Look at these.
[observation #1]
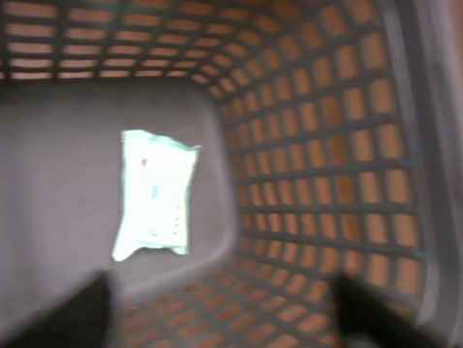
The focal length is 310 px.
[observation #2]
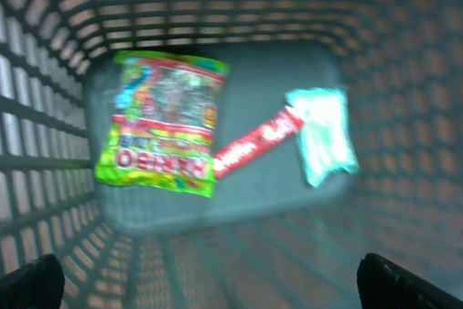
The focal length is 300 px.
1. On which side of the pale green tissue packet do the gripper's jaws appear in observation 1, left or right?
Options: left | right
right
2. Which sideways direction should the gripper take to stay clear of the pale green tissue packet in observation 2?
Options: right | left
left
